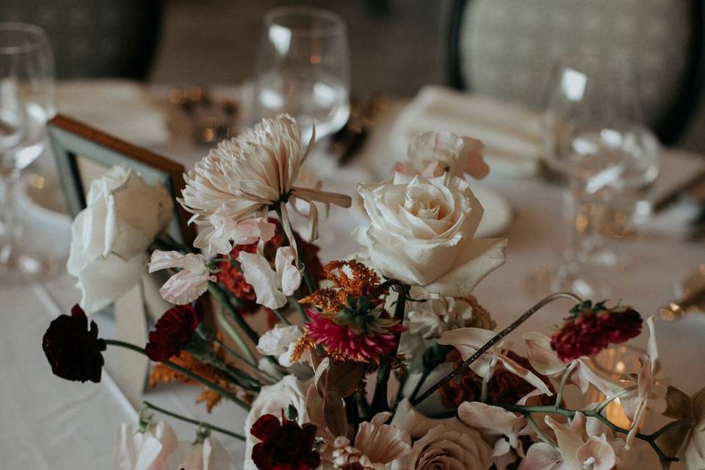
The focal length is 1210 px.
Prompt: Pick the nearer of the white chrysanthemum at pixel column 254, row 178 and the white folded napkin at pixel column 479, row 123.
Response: The white chrysanthemum is nearer the lens.

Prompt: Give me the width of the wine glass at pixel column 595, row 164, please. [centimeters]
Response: 9.7 centimeters wide.

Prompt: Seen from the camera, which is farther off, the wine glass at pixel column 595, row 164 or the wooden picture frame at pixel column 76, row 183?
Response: That's the wine glass.

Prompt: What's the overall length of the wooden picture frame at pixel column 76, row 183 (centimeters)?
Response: My estimate is 18.5 centimeters.

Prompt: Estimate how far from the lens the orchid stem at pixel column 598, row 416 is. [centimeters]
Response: It's roughly 62.0 centimeters from the lens.

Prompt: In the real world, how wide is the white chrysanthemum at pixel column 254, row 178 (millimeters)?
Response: My estimate is 67 millimeters.

